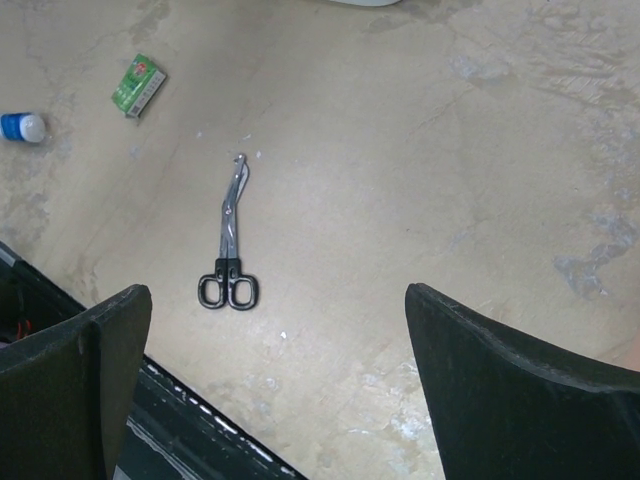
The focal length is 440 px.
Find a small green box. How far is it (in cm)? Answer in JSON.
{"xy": [139, 85], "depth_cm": 44.0}
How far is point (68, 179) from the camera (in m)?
0.505
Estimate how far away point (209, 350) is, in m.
0.414
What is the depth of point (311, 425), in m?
0.369
